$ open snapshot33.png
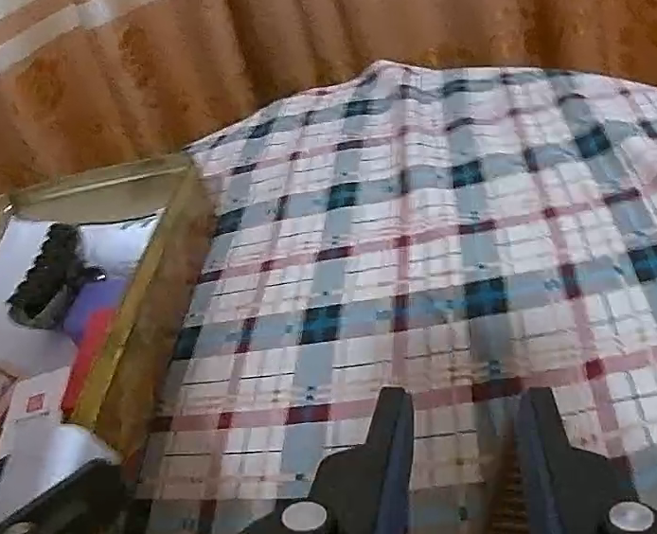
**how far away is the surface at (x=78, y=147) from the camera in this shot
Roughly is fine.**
~0.79 meters

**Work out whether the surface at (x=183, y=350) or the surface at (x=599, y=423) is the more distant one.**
the surface at (x=183, y=350)

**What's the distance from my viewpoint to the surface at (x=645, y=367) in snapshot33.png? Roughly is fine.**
~0.20 meters

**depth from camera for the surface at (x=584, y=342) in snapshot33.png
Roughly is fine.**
~0.22 meters

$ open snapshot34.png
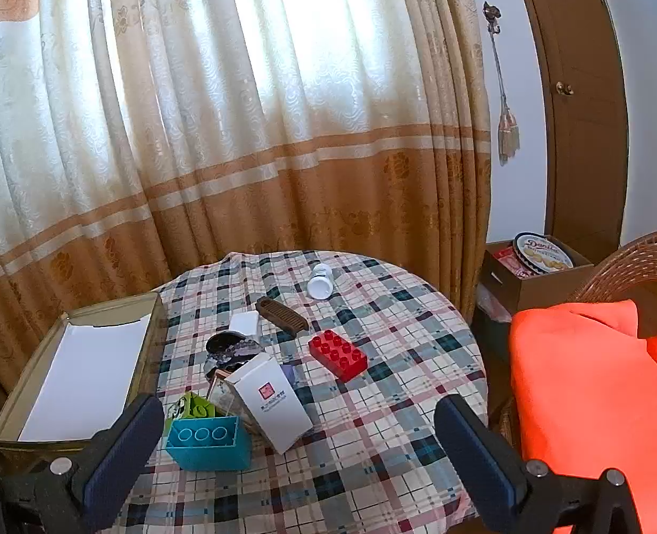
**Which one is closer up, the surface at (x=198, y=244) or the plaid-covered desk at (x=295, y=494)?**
the plaid-covered desk at (x=295, y=494)

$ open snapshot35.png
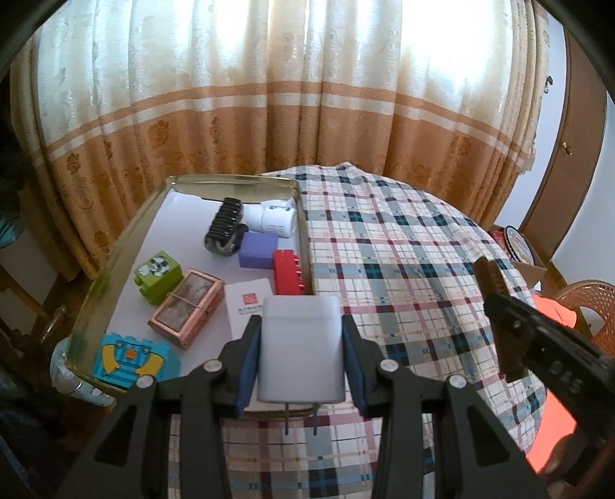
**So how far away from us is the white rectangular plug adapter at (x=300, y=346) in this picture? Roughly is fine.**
~0.10 meters

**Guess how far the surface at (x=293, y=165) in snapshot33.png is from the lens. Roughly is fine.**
~0.41 meters

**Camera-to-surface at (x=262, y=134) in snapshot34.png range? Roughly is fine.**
~0.65 meters

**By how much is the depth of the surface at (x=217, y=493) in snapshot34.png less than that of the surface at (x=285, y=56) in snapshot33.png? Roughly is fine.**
0.44 meters

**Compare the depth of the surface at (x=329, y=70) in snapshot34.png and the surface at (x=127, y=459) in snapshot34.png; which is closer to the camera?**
the surface at (x=127, y=459) in snapshot34.png

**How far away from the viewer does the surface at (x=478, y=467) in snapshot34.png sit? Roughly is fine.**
~0.07 meters

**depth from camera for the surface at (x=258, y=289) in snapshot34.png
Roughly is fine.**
~0.50 meters

